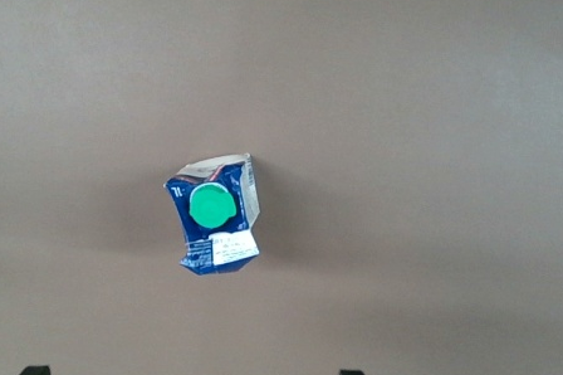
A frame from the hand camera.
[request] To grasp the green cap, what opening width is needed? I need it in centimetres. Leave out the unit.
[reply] 3.4
